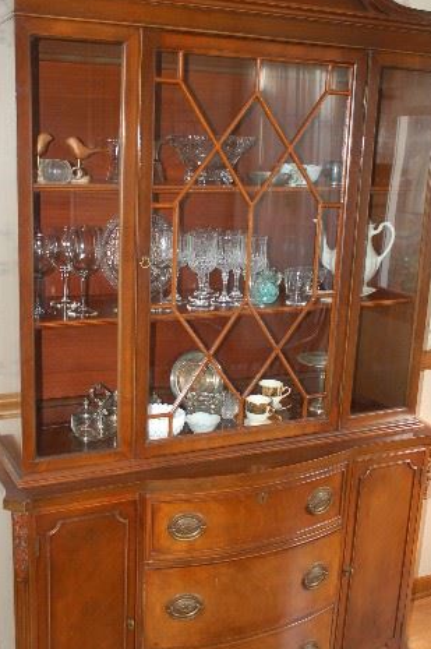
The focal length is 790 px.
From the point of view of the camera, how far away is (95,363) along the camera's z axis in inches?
74.7

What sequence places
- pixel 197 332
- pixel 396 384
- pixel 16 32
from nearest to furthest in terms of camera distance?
pixel 16 32 → pixel 197 332 → pixel 396 384

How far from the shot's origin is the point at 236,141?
182 cm

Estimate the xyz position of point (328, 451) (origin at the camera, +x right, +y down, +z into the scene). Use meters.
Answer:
(0.29, 0.32, 2.02)

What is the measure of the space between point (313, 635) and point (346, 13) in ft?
5.17

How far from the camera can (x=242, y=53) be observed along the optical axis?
1.76 m

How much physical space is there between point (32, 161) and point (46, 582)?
0.93 metres

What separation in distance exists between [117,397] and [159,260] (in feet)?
1.07

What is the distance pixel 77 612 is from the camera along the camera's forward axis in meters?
1.83

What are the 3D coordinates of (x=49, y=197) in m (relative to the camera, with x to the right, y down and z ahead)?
(-0.36, -0.28, 1.72)

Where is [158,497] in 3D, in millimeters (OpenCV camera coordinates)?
(-132, 399, 1814)

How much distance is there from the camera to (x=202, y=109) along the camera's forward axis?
1.75 metres

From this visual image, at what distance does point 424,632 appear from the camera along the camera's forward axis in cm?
271

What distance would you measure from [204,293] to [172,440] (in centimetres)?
36

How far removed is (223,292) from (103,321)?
32 centimetres

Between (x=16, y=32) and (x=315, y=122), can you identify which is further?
(x=315, y=122)

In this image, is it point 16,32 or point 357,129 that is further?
point 357,129

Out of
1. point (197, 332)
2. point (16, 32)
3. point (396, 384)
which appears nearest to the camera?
point (16, 32)

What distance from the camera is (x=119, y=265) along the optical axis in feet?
5.66

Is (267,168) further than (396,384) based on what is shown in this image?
No

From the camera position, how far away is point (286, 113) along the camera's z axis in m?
1.87

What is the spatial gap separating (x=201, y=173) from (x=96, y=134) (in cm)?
25

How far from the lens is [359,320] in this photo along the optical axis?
6.78ft
